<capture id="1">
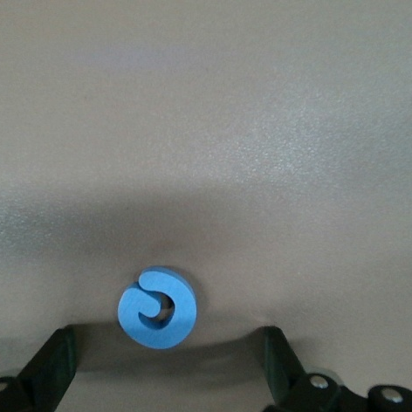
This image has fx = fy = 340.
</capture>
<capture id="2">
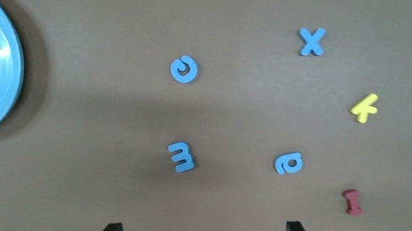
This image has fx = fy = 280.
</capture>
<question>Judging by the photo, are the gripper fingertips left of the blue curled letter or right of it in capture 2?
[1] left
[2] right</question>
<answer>1</answer>
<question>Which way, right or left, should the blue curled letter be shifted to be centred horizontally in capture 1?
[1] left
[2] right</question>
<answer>2</answer>
